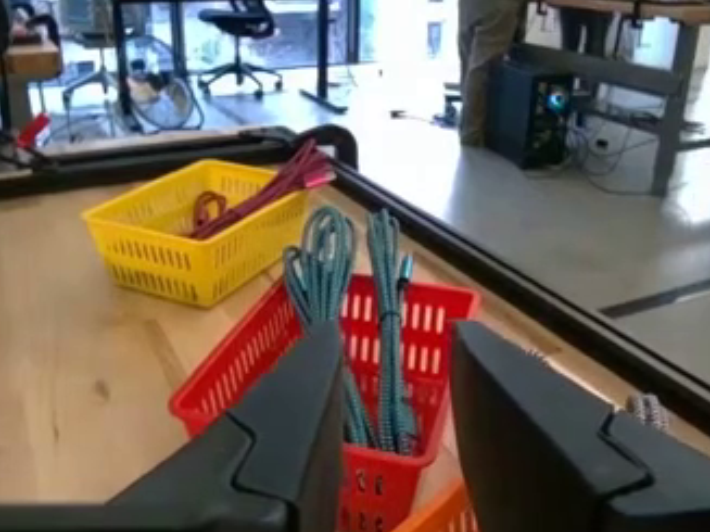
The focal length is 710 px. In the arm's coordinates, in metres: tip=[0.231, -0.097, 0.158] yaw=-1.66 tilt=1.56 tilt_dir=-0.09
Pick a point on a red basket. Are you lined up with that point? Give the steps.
Red basket: at (374, 500)
Where the gripper would land if it went straight down: below the picture
Error right in the picture ≈ 0.000 m
Error up in the picture ≈ 0.128 m
Picture right, in the arm's axes = (cos(yaw), sin(yaw)) = (cos(-1.66), sin(-1.66)) = (-0.089, -0.996)
Picture up, in the arm's axes = (-sin(yaw), cos(yaw)) = (0.996, -0.089)
Move = error right * picture right + error up * picture up = 0.000 * (-0.089, -0.996) + 0.128 * (0.996, -0.089) = (0.127, -0.011) m
Target = tip + move = (0.231, -0.097) + (0.127, -0.011) = (0.358, -0.108) m
Length of the move = sqrt(0.127^2 + (-0.011)^2) = 0.127 m
Lined up (within 0.02 m)? 0.127 >= 0.02, so no
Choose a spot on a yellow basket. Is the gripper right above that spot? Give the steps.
Yellow basket: at (189, 272)
Where the gripper would land if it went straight down: below the picture
Error right in the picture ≈ -0.114 m
Error up in the picture ≈ 0.333 m
Picture right, in the arm's axes = (cos(yaw), sin(yaw)) = (cos(-1.66), sin(-1.66)) = (-0.089, -0.996)
Picture up, in the arm's axes = (-sin(yaw), cos(yaw)) = (0.996, -0.089)
Move = error right * picture right + error up * picture up = -0.114 * (-0.089, -0.996) + 0.333 * (0.996, -0.089) = (0.342, 0.084) m
Target = tip + move = (0.231, -0.097) + (0.342, 0.084) = (0.573, -0.013) m
Length of the move = sqrt(0.342^2 + 0.084^2) = 0.352 m
Lined up (within 0.02 m)? 0.352 >= 0.02, so no
